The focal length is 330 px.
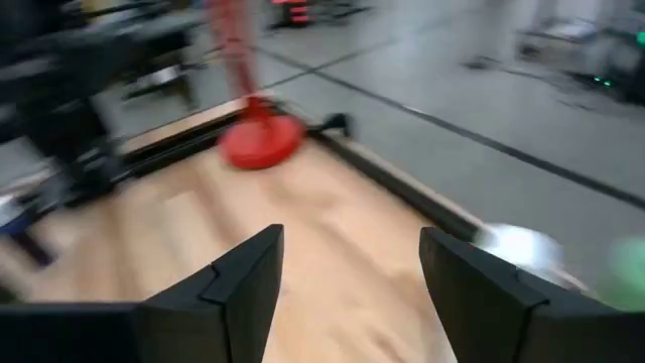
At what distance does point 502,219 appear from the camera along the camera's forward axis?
5.011 feet

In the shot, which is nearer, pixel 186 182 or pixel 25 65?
pixel 25 65

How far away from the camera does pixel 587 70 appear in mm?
2556

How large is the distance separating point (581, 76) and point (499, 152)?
1291mm

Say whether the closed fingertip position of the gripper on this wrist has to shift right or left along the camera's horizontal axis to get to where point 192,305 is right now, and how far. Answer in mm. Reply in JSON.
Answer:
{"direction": "left", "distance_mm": 34}

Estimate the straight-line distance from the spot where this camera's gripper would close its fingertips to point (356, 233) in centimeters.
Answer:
30.4

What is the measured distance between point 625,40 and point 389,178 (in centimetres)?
286.5

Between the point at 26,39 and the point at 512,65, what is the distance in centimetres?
330.1

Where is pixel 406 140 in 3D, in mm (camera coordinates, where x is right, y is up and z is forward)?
(551, 282, 2162)

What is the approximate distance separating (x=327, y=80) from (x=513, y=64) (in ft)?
5.47

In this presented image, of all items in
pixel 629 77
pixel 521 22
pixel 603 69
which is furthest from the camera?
pixel 521 22

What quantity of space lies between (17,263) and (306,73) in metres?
3.23

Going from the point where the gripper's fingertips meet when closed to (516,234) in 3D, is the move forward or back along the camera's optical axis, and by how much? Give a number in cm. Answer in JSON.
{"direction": "forward", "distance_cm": 5.9}

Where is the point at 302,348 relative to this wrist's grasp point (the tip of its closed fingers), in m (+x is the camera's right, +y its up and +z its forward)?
(-0.029, -0.136, 0.197)

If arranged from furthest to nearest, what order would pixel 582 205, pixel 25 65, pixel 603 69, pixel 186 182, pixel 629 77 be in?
pixel 603 69
pixel 629 77
pixel 582 205
pixel 186 182
pixel 25 65

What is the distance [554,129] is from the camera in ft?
6.62

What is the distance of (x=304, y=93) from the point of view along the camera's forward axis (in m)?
3.02

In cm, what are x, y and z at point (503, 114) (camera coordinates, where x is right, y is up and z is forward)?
(124.1, 47.5, 224.2)

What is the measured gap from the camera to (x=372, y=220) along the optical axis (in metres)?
0.42

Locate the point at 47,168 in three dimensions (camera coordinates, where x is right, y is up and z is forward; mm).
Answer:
(-544, 29, 641)

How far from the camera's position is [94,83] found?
1.183ft

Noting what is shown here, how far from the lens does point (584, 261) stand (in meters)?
1.29

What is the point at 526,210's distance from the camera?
1.54 meters

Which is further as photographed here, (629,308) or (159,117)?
(159,117)

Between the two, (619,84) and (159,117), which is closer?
(619,84)

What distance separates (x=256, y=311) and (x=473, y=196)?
1781mm

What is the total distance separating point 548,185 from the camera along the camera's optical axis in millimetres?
1649
